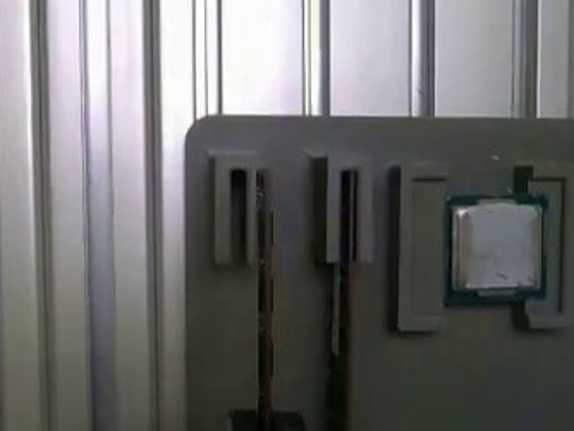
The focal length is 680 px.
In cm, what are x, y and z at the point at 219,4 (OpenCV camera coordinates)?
(-2.4, -7.5, 24.0)

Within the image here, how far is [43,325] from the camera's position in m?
0.23

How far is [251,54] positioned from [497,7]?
9.2 cm

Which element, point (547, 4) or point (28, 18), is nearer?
point (28, 18)

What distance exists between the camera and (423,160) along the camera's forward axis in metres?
0.24

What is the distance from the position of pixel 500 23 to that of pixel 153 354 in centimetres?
17.5

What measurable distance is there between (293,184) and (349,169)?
2.4 centimetres

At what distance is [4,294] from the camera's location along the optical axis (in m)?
0.23

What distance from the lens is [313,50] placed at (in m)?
0.25

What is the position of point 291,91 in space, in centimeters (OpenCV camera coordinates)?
(0.1, -4.4, 24.5)

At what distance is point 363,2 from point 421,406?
14.7cm

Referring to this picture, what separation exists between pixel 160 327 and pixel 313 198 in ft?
0.23

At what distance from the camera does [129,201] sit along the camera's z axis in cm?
23.7

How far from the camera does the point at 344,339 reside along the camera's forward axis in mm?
239

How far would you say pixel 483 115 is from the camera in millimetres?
257

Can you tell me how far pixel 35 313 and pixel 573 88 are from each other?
0.704 ft

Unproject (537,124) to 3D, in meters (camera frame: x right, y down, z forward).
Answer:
(0.088, -0.032, 0.252)

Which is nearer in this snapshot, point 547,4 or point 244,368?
point 244,368

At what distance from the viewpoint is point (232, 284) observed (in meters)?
0.24

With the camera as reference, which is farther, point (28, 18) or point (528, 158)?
point (528, 158)

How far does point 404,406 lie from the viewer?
9.78 inches
